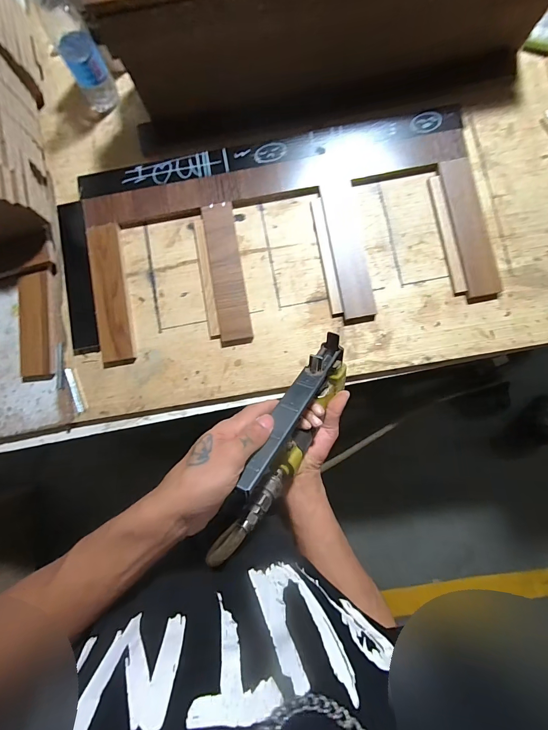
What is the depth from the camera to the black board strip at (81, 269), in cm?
64.0
